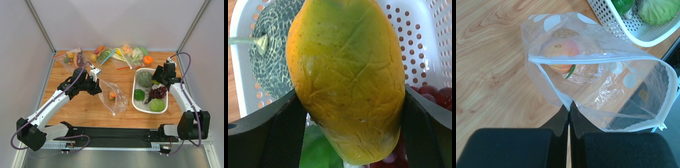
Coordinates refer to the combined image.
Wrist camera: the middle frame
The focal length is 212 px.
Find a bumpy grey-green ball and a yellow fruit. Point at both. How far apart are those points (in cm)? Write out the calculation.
Bumpy grey-green ball: pixel (273, 60), depth ≈ 17.3 cm
Yellow fruit: pixel (346, 55), depth ≈ 9.2 cm
Gap in the image plane ≈ 6.4 cm
Depth gap = 17.3 − 9.2 = 8.1 cm
Straight-line distance = √(gap in the image plane² + depth gap²) = √(6.4² + 8.1²) = 10.3 cm
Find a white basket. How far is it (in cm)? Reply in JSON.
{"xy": [439, 28], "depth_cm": 22.7}
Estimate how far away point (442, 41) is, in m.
0.227
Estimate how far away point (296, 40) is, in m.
0.098
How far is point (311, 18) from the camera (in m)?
0.096
